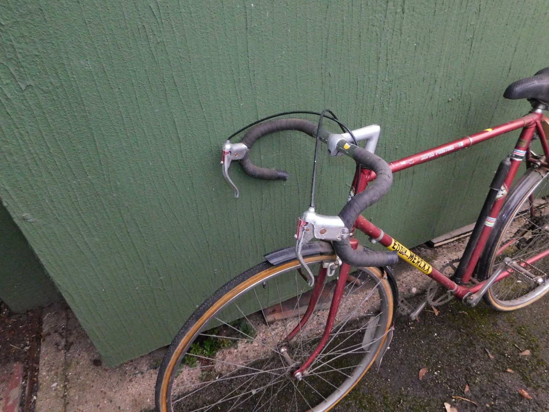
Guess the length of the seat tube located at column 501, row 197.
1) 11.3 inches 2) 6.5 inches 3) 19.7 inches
3) 19.7 inches
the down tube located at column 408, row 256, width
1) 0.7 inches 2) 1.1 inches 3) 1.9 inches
2) 1.1 inches
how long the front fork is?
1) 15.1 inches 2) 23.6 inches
1) 15.1 inches
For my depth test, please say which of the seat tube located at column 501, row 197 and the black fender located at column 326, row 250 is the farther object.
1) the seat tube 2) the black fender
1) the seat tube
